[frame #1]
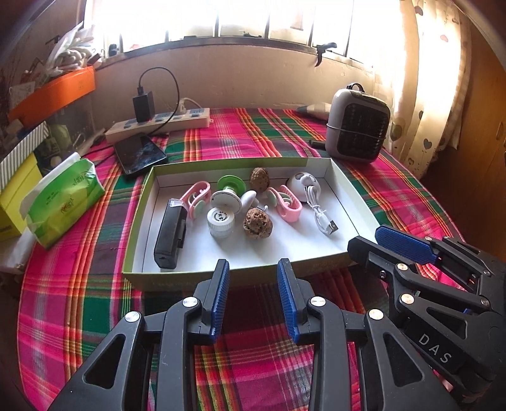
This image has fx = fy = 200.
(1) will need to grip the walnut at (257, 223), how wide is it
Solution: 2.8 centimeters.
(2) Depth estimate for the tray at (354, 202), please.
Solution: 21.2 centimeters.
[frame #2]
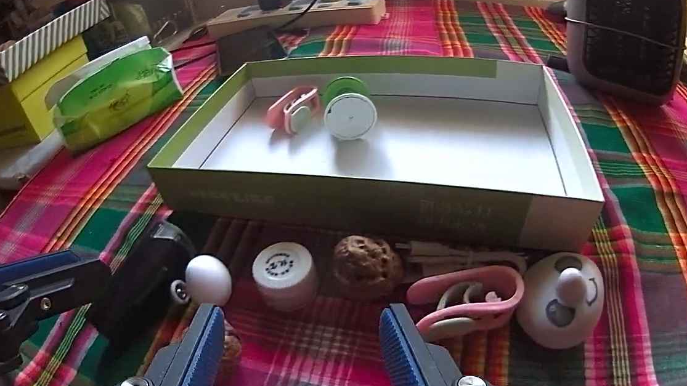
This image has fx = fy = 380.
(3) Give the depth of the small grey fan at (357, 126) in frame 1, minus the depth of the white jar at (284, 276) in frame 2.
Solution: 11.2 centimeters.
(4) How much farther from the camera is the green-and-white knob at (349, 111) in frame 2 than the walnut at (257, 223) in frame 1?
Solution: 5.7 centimeters.
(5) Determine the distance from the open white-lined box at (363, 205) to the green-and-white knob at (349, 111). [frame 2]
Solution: 8.7 centimeters.
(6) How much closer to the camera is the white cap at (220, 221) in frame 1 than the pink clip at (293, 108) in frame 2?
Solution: 7.7 centimeters.
